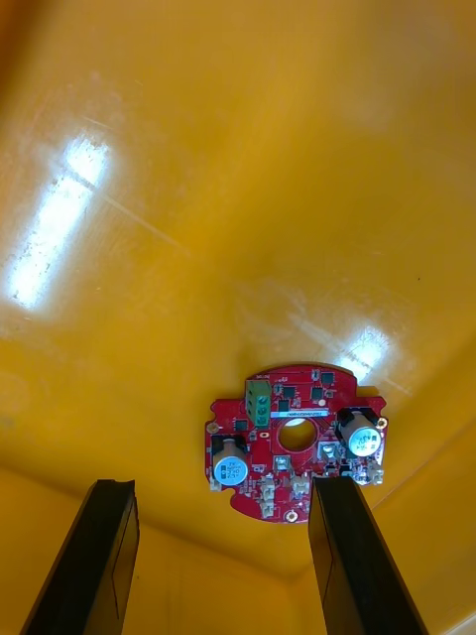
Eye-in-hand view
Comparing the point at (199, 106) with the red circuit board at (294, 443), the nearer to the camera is the point at (199, 106).
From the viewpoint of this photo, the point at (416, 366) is 188 mm away.
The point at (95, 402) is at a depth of 185 mm.
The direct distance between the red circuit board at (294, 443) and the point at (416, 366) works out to 71 mm.
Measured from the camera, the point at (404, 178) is 151 mm away.
